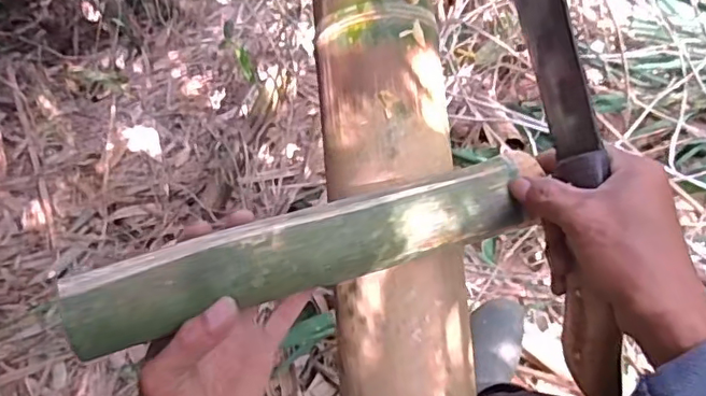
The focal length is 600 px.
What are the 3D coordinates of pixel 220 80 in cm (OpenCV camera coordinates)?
(-56.4, -50.0, 256.4)

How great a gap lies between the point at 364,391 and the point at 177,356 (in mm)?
145

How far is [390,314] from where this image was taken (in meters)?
0.417

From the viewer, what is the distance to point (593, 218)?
32.7cm

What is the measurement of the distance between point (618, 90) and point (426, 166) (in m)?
1.279

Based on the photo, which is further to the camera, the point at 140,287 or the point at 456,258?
the point at 456,258

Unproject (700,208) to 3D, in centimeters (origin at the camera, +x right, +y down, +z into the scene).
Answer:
(73.2, 2.2, 127.4)

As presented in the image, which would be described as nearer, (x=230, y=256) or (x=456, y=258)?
(x=230, y=256)

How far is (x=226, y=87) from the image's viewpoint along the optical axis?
2522mm

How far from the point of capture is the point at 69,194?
198.1cm

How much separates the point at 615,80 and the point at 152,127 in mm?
1714

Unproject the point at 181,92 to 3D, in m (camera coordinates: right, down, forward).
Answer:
(-0.734, -0.454, 2.583)

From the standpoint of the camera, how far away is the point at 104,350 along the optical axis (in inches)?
12.93

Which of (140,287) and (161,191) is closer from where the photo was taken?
(140,287)

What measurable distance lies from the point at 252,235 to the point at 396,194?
93mm

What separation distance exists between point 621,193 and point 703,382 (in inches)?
4.03

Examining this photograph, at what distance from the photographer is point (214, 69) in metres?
2.746

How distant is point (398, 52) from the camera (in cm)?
43.9

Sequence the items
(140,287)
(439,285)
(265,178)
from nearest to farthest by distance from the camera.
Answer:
(140,287), (439,285), (265,178)

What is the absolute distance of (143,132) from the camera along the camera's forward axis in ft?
7.832

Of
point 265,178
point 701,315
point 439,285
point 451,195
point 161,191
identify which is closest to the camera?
point 701,315

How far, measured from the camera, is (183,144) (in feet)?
7.589

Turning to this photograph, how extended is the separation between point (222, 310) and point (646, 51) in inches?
59.21
